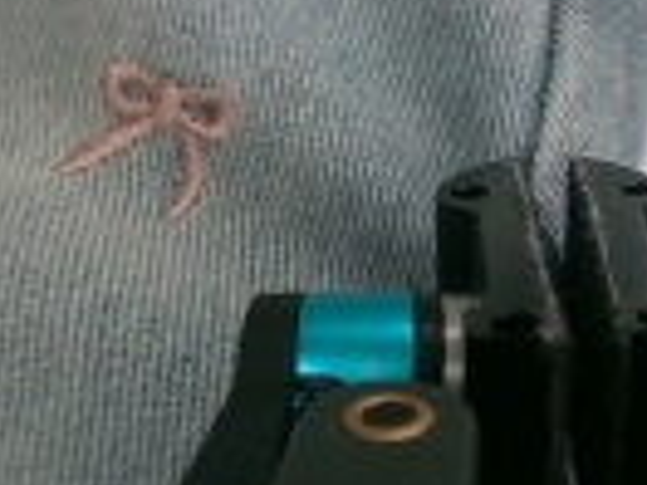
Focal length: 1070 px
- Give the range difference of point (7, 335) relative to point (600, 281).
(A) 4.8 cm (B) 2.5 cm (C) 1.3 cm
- B
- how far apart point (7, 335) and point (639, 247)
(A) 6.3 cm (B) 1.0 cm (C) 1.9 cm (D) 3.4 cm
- A
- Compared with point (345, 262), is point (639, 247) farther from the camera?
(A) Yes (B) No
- B
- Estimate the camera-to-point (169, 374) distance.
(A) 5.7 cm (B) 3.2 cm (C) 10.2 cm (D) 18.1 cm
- C
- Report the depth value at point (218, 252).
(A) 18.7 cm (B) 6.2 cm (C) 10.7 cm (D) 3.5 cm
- C
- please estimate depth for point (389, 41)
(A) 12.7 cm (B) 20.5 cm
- A
